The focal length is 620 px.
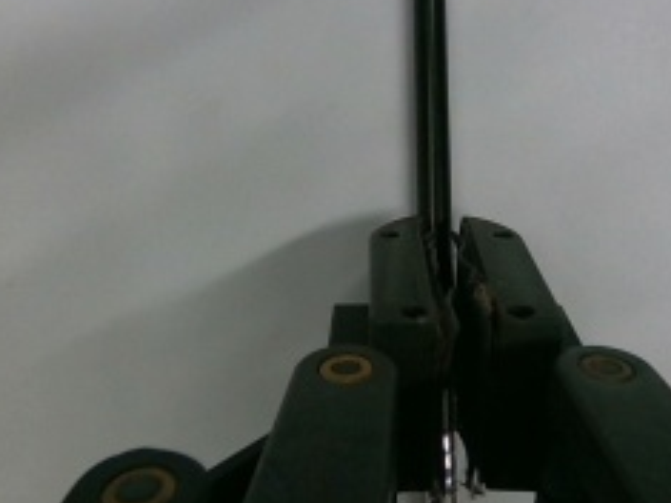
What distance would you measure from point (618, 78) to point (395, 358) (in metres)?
0.074

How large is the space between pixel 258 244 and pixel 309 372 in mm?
45

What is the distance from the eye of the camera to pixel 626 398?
2.44 inches

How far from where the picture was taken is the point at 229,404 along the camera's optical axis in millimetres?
109

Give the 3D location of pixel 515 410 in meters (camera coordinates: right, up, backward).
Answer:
(0.022, -0.019, -0.073)

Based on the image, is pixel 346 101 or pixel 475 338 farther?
pixel 346 101

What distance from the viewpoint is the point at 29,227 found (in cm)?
11.1

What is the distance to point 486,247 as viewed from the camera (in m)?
0.086

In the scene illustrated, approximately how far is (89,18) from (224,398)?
7.1cm

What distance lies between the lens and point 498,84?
0.112 meters

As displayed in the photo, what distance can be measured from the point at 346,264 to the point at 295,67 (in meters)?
0.037

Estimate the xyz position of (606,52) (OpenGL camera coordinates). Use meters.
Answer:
(0.051, 0.037, -0.112)

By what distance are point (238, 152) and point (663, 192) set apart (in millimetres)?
78

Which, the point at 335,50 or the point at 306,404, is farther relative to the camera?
the point at 335,50

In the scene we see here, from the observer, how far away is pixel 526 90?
111 mm

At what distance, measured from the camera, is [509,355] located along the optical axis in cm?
7.1

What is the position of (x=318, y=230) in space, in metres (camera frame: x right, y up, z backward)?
(-0.003, 0.004, -0.111)

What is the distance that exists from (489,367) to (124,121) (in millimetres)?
77

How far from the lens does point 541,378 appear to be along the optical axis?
0.071 metres

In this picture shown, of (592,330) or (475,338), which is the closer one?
(475,338)

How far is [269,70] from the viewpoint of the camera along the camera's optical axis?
0.112 metres
